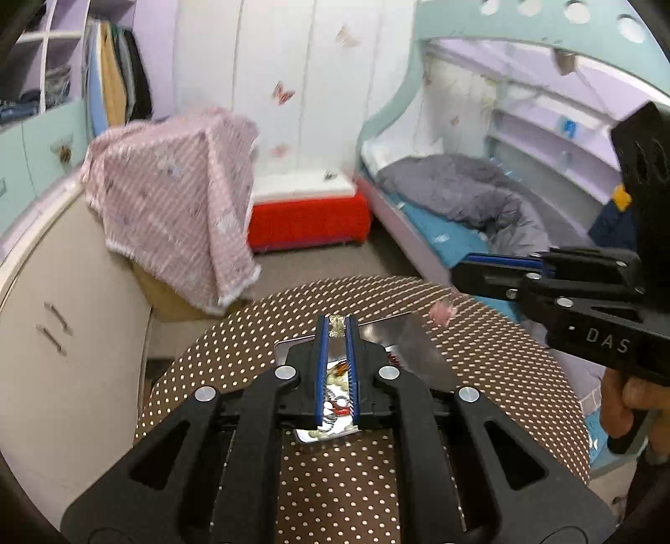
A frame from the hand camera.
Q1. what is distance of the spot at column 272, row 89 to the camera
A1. ~1159 millimetres

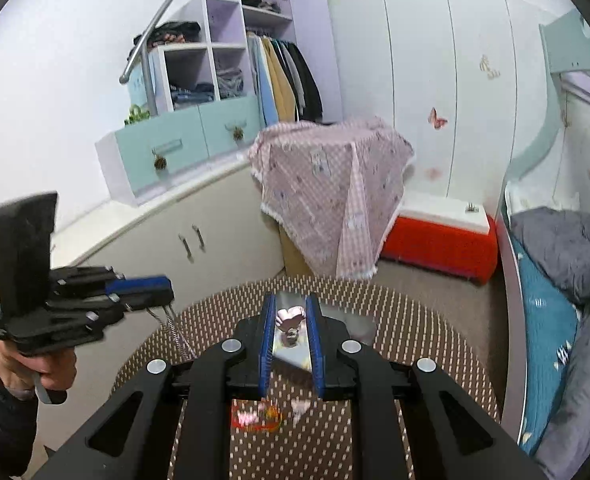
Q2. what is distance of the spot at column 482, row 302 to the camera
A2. ~1068 millimetres

